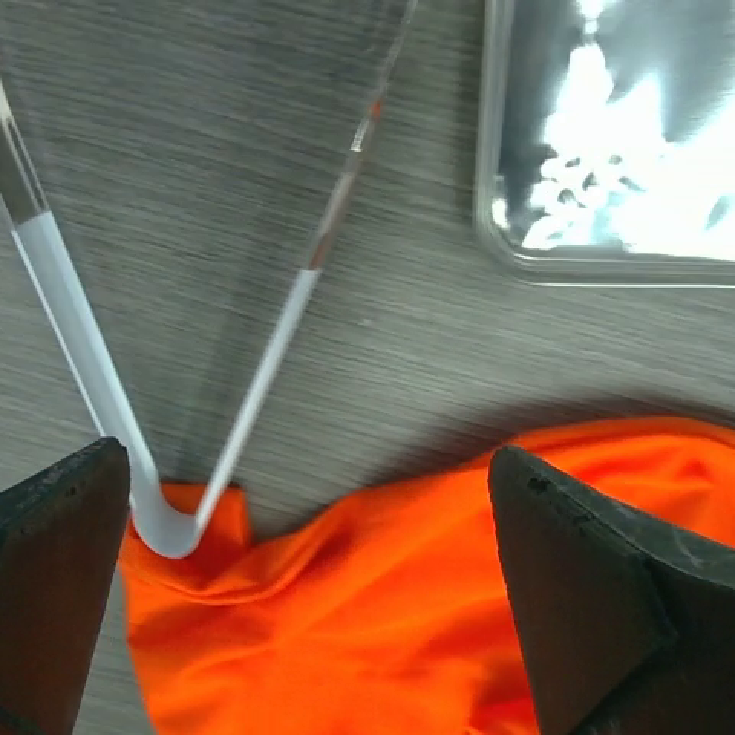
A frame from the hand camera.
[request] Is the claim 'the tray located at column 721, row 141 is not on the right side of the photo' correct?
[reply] no
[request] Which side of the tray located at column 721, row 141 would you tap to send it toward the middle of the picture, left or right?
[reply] right
